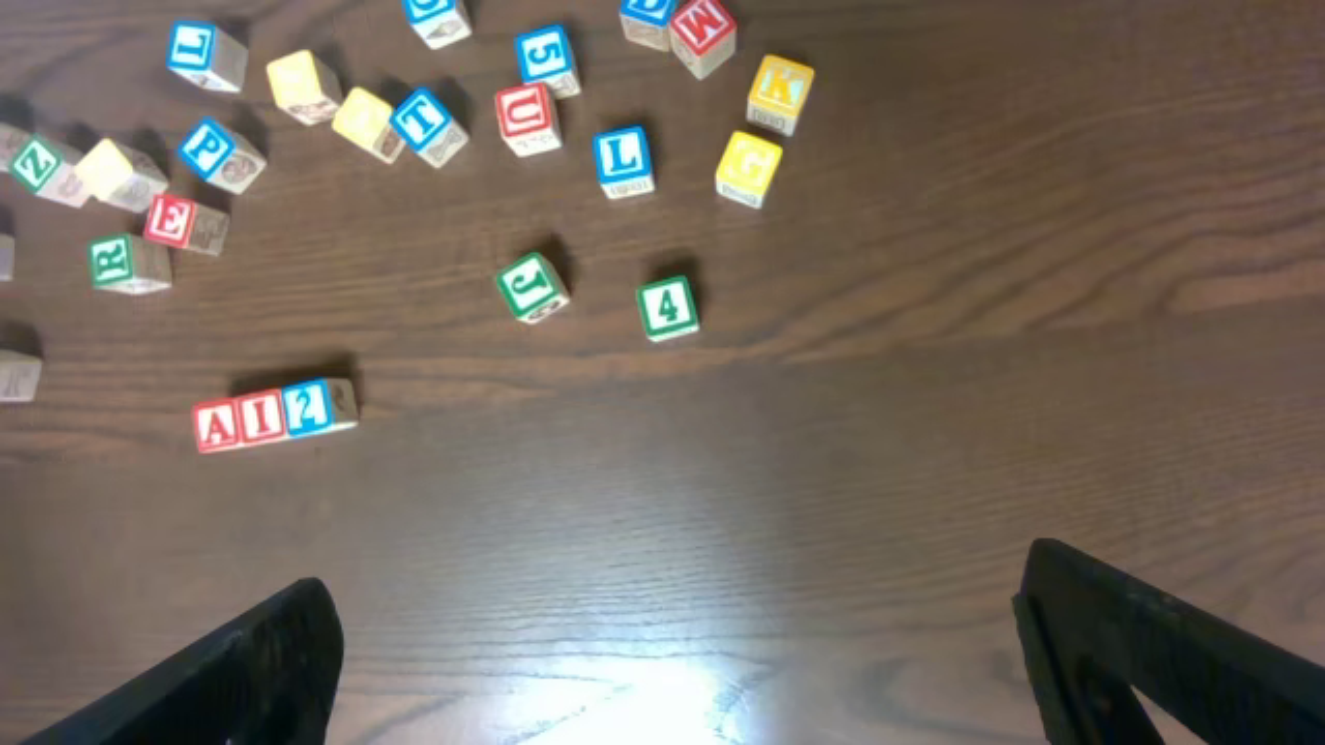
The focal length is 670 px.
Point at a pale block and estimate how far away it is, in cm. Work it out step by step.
Position in the image: (305, 83)
Edge pixels: (274, 97), (335, 79)
Size in pixels = sqrt((335 - 274)^2 + (97 - 79)^2) = 64 px
Actual size ≈ 3.8 cm
Distance = focal length * actual size / size in pixels = 670 * 3.8 / 64 = 39.8 cm
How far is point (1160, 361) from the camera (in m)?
0.39
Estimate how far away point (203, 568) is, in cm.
43.6
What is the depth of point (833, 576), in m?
0.40
